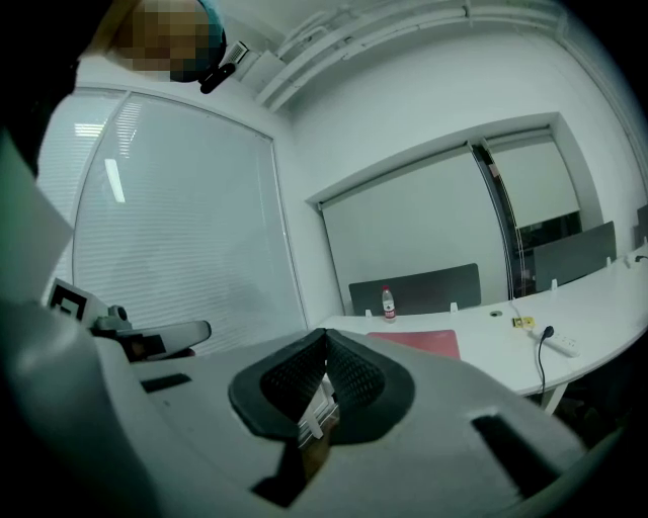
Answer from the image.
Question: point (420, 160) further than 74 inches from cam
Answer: no

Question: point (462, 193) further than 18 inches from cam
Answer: yes

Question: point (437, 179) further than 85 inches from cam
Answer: no

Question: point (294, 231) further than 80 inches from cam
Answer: no

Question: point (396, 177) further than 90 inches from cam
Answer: no

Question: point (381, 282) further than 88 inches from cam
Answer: no

